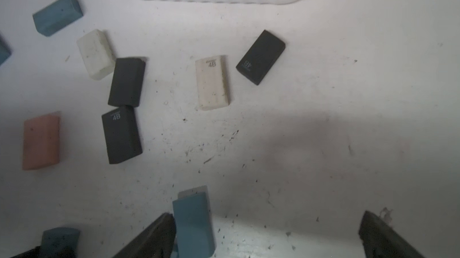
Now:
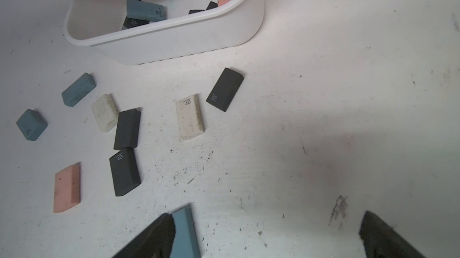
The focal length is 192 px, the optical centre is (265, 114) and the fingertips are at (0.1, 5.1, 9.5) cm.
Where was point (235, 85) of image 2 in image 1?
[274, 55]
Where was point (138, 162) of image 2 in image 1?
[140, 126]
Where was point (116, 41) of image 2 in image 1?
out of view
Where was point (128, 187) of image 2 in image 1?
[126, 155]
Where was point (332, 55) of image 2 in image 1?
[396, 43]
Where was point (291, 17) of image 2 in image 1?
out of view
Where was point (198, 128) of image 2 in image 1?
[224, 100]
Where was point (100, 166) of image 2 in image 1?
[88, 122]
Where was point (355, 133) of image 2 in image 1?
[411, 141]
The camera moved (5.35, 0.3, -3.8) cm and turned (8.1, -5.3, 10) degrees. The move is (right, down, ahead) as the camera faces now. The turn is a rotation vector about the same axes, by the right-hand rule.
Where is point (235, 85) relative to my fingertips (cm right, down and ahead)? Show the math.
Same point in image 1: (274, 55)
Lens distortion: small
With the camera's turn undone = (274, 55) rotated by (-8.1, 5.3, -10) degrees = (283, 81)
Shift in x = 283 − 235 = 48 px
Pixels from centre = 283 − 265 = 18 px
Depth = (focal length × move right − pixels from centre × move ahead) / shift = (192 × 5.35 − 18 × (-3.8)) / 48 = (1027.2 − (-68.4)) / 48 = 1095.6 / 48 = 22.8 cm
Right of the camera ≈ -3.6 cm
Down from the camera ≈ -3.1 cm
From the fingertips = (right, down, depth) − fingertips = (-3.6, -3.1, 22.8) − (0.1, 5.1, 9.5) = (-3.7, -8.2, 13.3) cm
Between the fingers? no
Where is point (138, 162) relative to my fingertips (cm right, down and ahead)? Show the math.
Same point in image 1: (140, 126)
Lens distortion: small
With the camera's turn undone = (140, 126) rotated by (-8.1, 5.3, -10) degrees = (167, 172)
Shift in x = 167 − 138 = 29 px
Pixels from centre = 167 − 265 = -98 px
Depth = (focal length × move right − pixels from centre × move ahead) / shift = (192 × 5.35 − (-98) × (-3.8)) / 29 = (1027.2 − 372.4) / 29 = 654.8 / 29 = 22.6 cm
Right of the camera ≈ -15.0 cm
Down from the camera ≈ 5.3 cm
From the fingertips = (right, down, depth) − fingertips = (-15.0, 5.3, 22.6) − (0.1, 5.1, 9.5) = (-15.1, 0.2, 13.1) cm
Between the fingers? no
